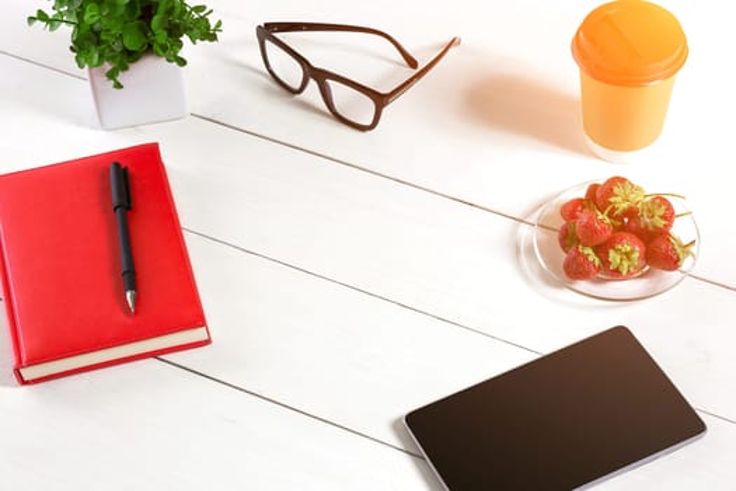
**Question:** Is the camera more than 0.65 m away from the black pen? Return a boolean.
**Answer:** True

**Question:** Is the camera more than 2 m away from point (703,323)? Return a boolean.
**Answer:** False

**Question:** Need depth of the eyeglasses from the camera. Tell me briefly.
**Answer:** Roughly 1.65 m.

